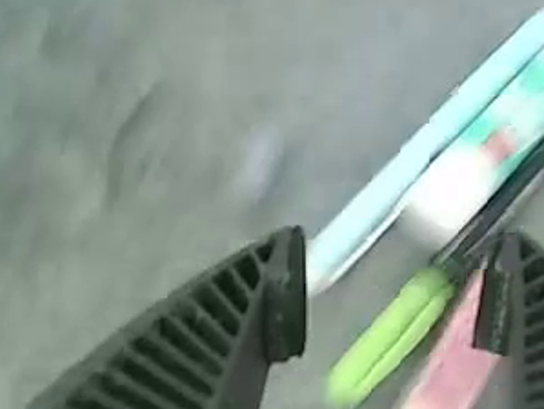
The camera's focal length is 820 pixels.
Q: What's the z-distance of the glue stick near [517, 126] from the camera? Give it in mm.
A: Approx. 239 millimetres.
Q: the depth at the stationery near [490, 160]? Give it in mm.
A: Approx. 236 millimetres.
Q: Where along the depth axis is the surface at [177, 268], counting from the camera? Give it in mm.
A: Approx. 241 millimetres.
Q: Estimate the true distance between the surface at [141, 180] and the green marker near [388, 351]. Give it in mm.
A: Approx. 87 millimetres.
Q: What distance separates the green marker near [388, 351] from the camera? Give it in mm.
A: Approx. 230 millimetres.
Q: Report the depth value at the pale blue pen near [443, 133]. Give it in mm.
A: Approx. 245 millimetres.
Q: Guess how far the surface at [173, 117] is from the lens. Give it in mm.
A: Approx. 251 millimetres.
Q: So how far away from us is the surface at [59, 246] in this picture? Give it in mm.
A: Approx. 240 millimetres.
